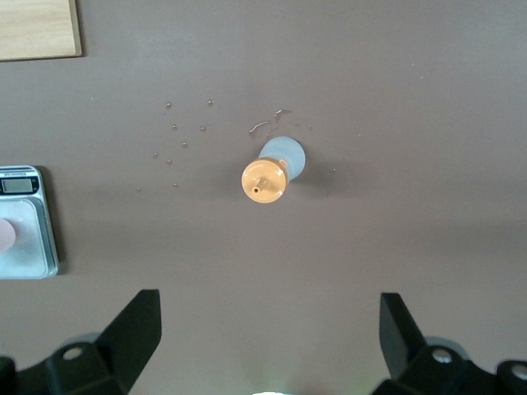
Give the two-axis move, ignoring depth, that centers the gripper on the sauce bottle located at <266, 174>. Round it. Say it as you would aloud.
two centimetres left, then two centimetres up
Tell me the along-axis distance from the gripper's tips to the sauce bottle located at <266, 174>. Round it. Say it as you would aloud.
twenty-eight centimetres
